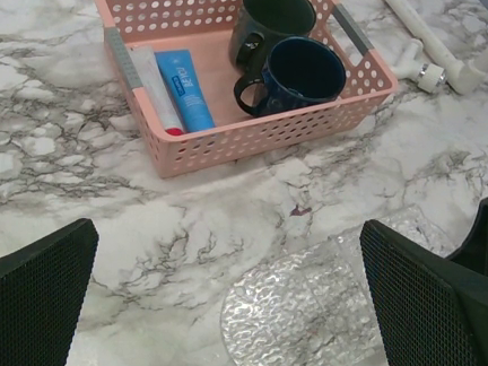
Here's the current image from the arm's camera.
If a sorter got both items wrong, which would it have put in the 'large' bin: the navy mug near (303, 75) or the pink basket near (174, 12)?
The navy mug

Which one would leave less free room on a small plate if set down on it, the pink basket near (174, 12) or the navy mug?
The pink basket

